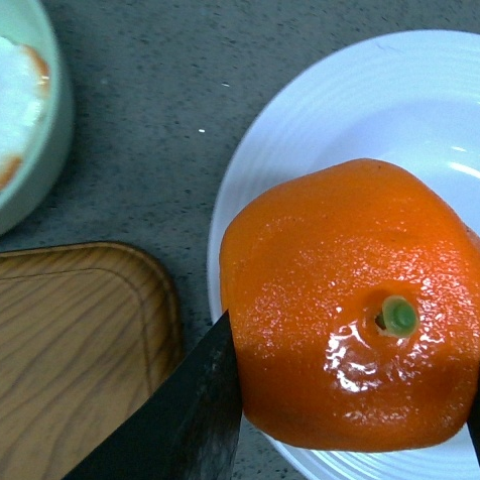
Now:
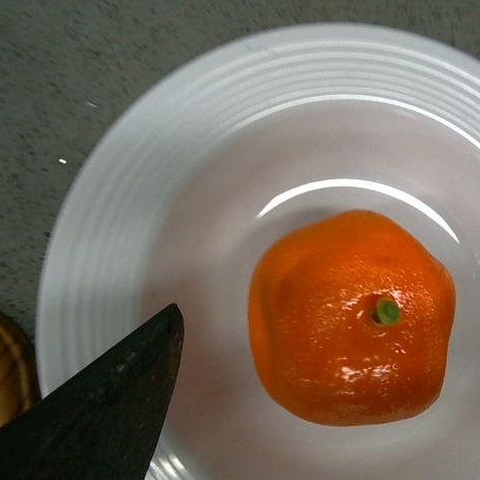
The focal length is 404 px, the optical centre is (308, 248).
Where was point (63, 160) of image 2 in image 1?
[202, 130]
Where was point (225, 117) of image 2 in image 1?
[355, 102]
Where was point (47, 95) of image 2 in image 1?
[191, 74]
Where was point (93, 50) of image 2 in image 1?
[228, 39]
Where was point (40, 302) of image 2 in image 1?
[213, 239]
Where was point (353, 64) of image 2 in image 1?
[459, 65]
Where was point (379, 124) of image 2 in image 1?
[475, 117]
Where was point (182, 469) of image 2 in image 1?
hidden
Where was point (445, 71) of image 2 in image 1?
out of view
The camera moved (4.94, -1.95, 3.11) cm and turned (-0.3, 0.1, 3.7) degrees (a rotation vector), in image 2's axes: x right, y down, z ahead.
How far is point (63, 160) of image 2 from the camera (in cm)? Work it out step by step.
Same point in image 1: (202, 130)
Lens distortion: small
Corrected for the turn = (202, 130) rotated by (0.3, -0.1, -3.7) degrees = (194, 135)
Parallax in x = 194 − 63 = 131 px
Pixels from centre = 194 − 308 = -114 px
Depth = (focal length × move right − pixels from centre × move ahead) ÷ parallax = (404 × 4.94 − (-114) × 3.11) ÷ 131 = (1995.76 − (-354.54)) ÷ 131 = 2350.3 ÷ 131 = 17.9 cm
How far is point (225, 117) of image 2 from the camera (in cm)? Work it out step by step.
Same point in image 1: (355, 102)
Lens distortion: small
Corrected for the turn = (355, 102) rotated by (0.3, -0.1, -3.7) degrees = (345, 97)
Parallax in x = 345 − 225 = 120 px
Pixels from centre = 345 − 308 = 37 px
Depth = (focal length × move right − pixels from centre × move ahead) ÷ parallax = (404 × 4.94 − 37 × 3.11) ÷ 120 = (1995.76 − 115.07) ÷ 120 = 1880.69 ÷ 120 = 15.7 cm
